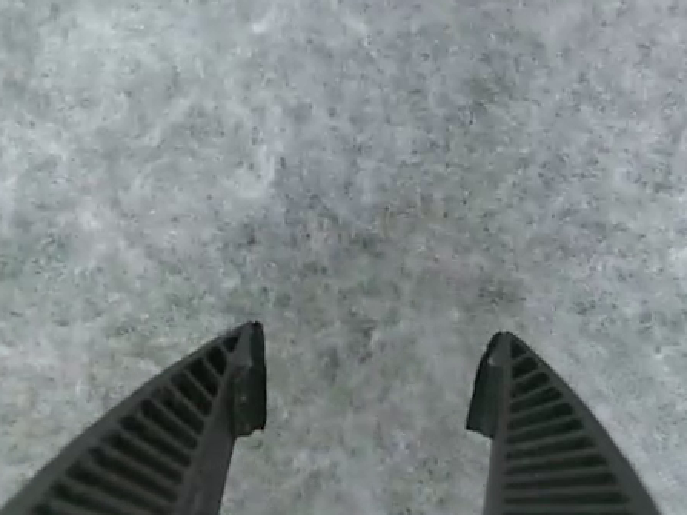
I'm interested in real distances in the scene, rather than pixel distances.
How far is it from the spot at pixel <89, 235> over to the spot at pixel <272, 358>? Roughly 52 millimeters
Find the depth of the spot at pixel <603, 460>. Roughly 98 millimeters
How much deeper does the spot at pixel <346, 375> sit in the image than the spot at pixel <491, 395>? Roughly 49 millimeters
